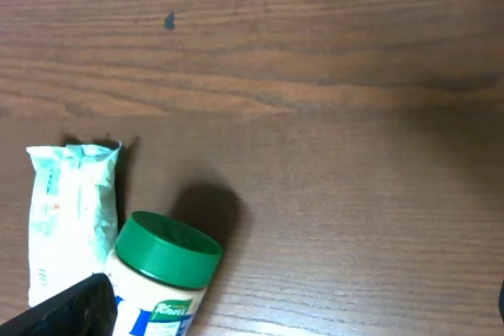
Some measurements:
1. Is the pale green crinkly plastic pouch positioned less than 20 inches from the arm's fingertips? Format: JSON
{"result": true}
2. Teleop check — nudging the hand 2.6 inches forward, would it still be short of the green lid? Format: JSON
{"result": true}
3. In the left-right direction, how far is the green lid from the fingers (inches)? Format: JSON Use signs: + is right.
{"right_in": -3.2}
